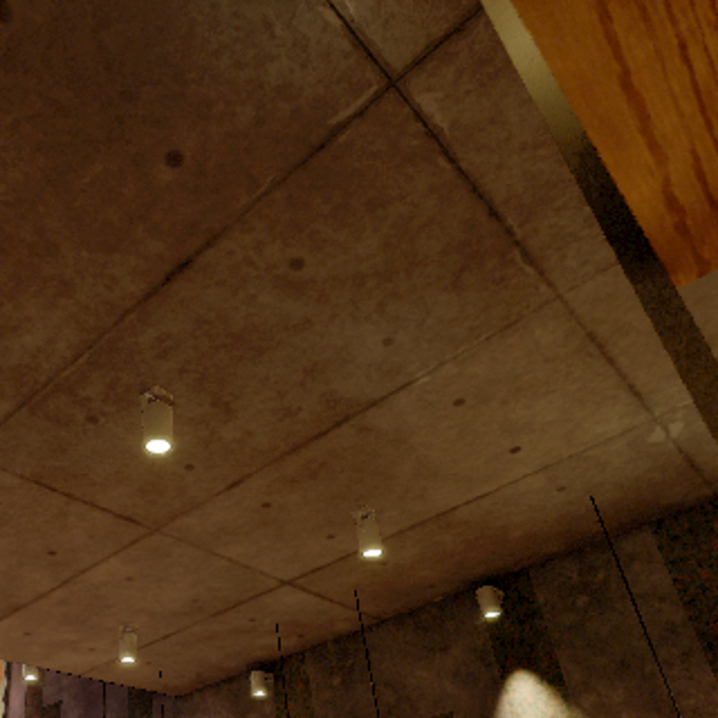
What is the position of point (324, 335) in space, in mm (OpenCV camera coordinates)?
(-200, -98, 3769)

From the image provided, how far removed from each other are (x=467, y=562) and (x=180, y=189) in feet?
14.1

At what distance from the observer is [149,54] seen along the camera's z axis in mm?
2586

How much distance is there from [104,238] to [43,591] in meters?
3.62

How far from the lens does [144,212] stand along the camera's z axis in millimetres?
3012

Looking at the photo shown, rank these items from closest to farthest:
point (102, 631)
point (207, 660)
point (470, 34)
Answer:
1. point (470, 34)
2. point (102, 631)
3. point (207, 660)

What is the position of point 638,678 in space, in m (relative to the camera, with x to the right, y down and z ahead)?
(2.08, 2.44, 5.56)

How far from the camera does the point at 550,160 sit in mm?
3296

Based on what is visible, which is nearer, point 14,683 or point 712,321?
point 712,321

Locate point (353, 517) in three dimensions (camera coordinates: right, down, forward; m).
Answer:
(-0.05, 1.16, 5.17)

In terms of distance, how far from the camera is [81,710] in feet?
29.0

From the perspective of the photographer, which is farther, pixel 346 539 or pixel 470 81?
pixel 346 539

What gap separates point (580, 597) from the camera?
20.0ft

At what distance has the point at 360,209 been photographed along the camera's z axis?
3255mm

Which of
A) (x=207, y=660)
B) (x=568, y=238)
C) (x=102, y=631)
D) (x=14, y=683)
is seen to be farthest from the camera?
(x=14, y=683)

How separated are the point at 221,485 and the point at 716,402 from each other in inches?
165

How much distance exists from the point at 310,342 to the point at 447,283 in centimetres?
71

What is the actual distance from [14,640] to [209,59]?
18.4 ft

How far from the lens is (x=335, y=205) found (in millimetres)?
3209

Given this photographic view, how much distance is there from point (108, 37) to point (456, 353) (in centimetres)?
231

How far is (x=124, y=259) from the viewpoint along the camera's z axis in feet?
10.3

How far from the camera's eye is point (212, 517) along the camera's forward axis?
4905 mm

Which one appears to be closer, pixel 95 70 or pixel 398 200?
pixel 95 70
